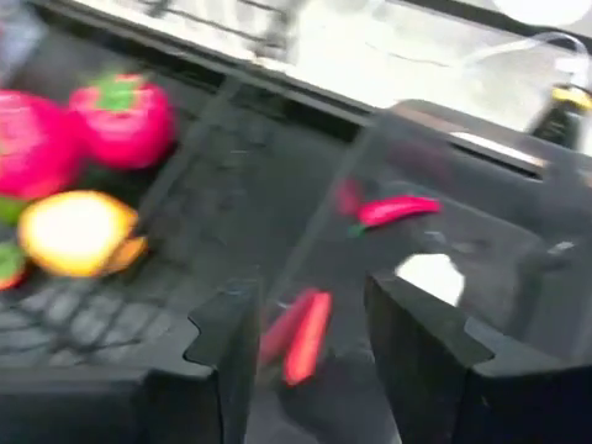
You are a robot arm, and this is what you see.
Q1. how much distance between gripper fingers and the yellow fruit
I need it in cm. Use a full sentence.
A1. Measured at the fingertips, my distance to the yellow fruit is 20.8 centimeters.

